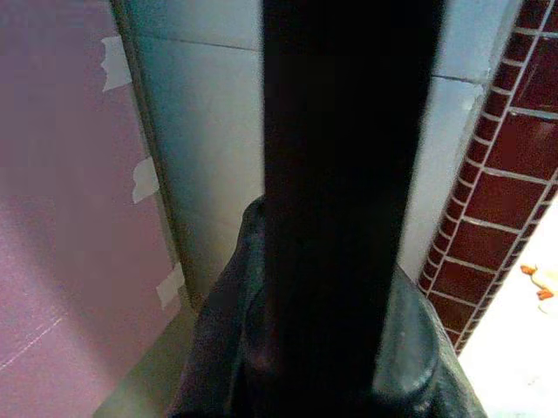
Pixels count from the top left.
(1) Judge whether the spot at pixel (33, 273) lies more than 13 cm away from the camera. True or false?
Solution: True.
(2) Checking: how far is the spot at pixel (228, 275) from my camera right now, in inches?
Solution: 2.9 in.
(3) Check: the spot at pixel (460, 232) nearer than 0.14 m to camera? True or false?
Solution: False.
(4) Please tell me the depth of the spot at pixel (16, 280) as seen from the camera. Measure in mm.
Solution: 236 mm.
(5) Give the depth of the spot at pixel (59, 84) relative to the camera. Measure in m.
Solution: 0.237 m.
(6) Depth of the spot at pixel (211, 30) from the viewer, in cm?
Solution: 34.7 cm.
